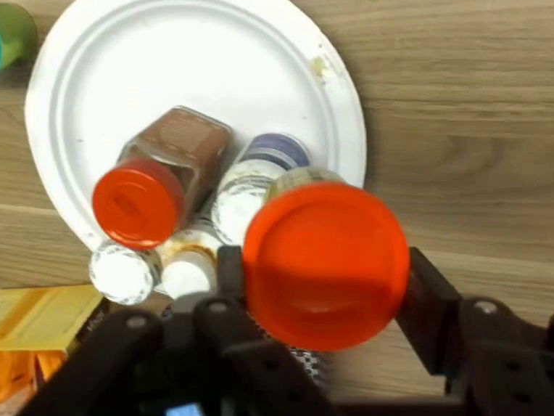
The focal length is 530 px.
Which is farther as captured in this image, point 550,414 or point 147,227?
point 147,227

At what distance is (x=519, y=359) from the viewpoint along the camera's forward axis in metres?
0.103

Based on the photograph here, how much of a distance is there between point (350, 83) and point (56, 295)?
27.3 centimetres

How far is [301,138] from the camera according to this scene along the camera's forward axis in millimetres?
334

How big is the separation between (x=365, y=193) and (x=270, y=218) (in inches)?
1.11

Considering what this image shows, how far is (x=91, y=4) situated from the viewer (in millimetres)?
298

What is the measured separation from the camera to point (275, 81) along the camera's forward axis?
321mm

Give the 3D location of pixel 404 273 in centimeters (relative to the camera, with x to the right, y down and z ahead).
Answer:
(3.6, 1.9, 15.9)

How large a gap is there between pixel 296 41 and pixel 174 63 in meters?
0.081

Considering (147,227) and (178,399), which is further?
(147,227)

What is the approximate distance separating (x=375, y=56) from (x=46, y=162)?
223 millimetres

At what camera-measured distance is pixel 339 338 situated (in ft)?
0.529

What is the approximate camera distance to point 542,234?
0.337 meters

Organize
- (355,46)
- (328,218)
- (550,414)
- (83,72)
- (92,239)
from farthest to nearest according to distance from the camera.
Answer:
(92,239), (83,72), (355,46), (328,218), (550,414)

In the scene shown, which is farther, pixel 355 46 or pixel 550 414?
pixel 355 46

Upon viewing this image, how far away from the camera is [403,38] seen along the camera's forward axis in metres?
0.303

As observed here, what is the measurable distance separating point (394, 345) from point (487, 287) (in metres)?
0.076

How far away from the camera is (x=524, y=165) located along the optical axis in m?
0.322

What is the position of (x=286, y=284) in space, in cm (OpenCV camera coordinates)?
(0.3, 2.3, 16.2)

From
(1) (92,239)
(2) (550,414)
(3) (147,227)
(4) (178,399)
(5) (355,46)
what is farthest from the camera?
(1) (92,239)

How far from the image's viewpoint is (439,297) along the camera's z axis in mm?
138

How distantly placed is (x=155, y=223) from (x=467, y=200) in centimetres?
19.2

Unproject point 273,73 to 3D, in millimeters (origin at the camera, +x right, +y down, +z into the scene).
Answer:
(-3, -80, 319)
